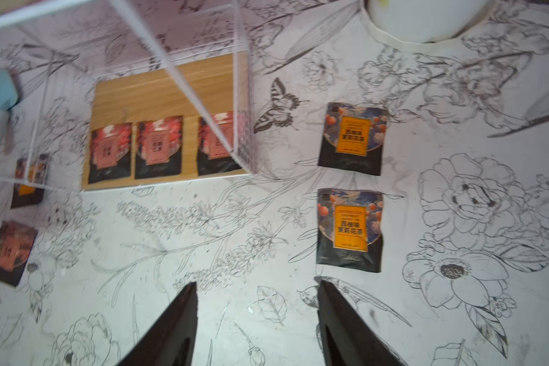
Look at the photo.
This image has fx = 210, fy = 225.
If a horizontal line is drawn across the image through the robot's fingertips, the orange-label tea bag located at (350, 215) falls above it.
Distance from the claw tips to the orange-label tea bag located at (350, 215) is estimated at 20.1 centimeters.
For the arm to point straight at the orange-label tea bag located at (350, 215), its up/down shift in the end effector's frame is 6.8 centimeters down.
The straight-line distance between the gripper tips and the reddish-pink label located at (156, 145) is 29.6 centimeters.
